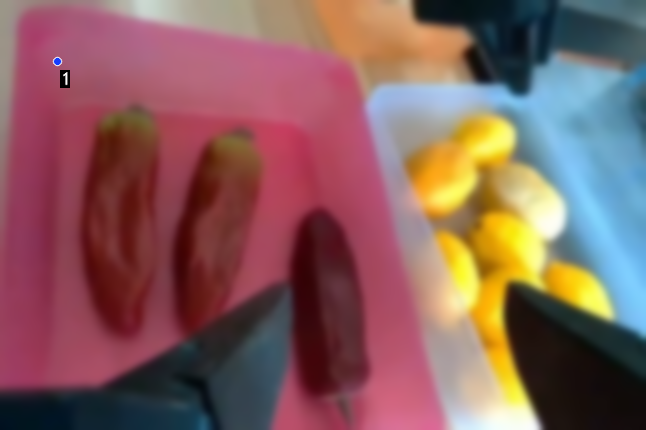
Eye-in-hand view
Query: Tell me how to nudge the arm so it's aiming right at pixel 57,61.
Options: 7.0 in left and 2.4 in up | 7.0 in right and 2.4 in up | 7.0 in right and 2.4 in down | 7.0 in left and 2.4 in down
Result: 7.0 in left and 2.4 in up
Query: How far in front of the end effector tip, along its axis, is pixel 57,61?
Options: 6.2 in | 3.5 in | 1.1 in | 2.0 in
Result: 6.2 in
